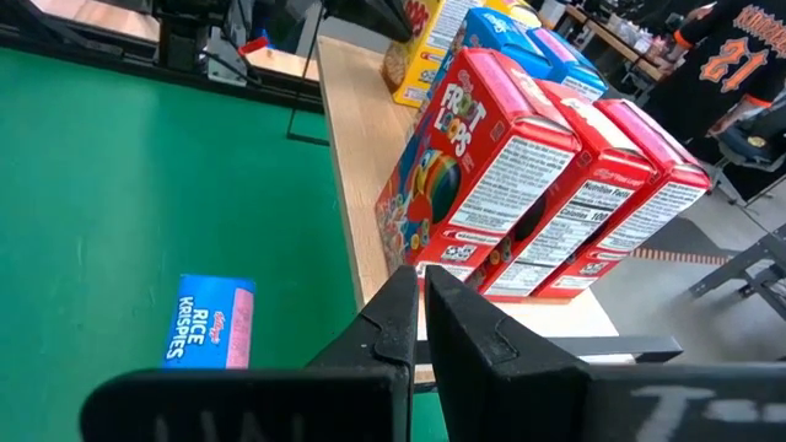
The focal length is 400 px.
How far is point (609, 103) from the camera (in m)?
0.244
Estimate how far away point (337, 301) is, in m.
0.393
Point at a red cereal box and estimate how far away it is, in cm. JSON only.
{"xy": [609, 171], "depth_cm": 18.9}
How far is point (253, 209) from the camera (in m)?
0.435
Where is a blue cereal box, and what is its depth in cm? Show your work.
Position in the image: (209, 341)
Endpoints: (172, 320), (251, 327)
Apparent span = √((251 − 172)² + (327 − 320)²) = 79 px
Physical span ≈ 3.9 cm
Depth = focal length × physical span ÷ apparent span = 400 × 3.9 ÷ 79 = 19.7 cm
